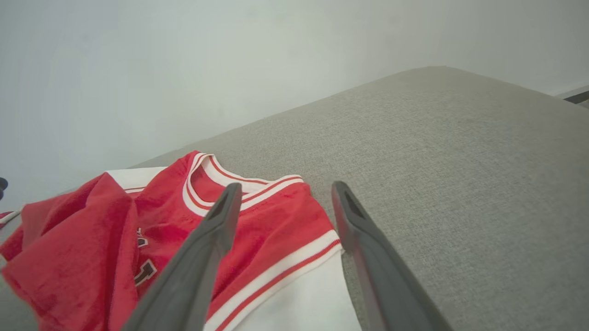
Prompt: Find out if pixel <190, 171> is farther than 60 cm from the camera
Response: No

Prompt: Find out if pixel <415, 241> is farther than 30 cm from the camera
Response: No

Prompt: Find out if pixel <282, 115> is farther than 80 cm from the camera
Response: No

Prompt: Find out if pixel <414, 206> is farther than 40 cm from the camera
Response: No

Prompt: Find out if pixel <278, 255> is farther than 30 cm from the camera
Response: No

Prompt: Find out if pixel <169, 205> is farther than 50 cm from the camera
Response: No

